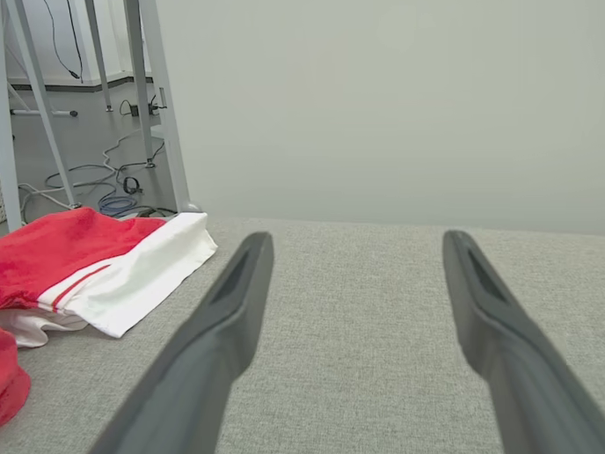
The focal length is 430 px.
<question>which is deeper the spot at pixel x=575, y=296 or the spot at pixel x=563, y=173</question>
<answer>spot at pixel x=563, y=173</answer>
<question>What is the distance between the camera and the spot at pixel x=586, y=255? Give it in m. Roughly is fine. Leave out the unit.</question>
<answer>0.41</answer>
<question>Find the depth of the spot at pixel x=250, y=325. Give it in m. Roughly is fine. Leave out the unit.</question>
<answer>0.09</answer>
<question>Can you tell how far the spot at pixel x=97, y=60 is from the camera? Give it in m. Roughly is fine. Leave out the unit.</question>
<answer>2.45</answer>
